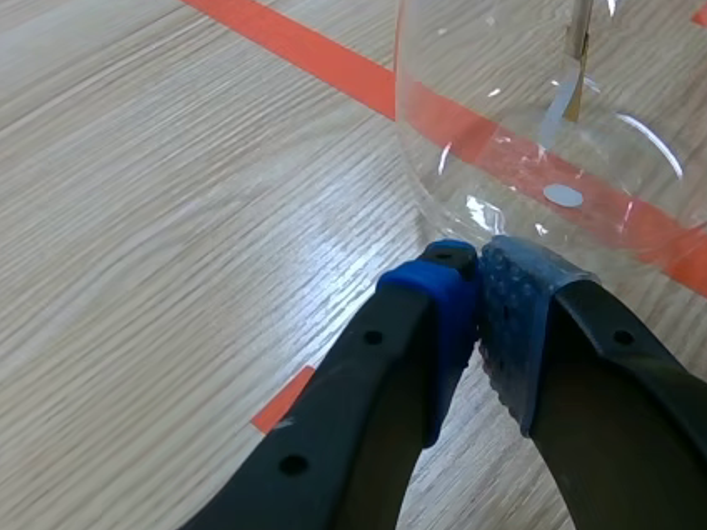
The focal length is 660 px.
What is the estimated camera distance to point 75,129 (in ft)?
0.812

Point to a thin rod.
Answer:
[584,0]

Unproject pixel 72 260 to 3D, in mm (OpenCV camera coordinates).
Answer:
(-84, -1, 207)

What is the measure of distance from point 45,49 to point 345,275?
18.6cm

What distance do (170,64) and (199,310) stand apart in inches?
4.88

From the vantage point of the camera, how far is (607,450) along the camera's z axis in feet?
0.281

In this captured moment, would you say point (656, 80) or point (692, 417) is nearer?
point (692, 417)

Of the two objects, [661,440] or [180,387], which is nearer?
[661,440]

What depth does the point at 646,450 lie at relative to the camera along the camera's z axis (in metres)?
0.076

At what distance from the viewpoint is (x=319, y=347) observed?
17.4cm

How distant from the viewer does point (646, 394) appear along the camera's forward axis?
7.6 centimetres

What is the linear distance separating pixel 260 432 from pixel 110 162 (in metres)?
0.120

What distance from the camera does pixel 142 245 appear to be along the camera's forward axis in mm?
206

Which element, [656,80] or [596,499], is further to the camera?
[656,80]

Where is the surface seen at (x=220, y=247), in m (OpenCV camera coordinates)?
(-0.039, -0.005, 0.201)

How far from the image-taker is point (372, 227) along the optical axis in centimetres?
19.7

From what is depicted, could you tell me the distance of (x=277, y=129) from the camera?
0.231m

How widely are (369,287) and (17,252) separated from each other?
11.2 cm
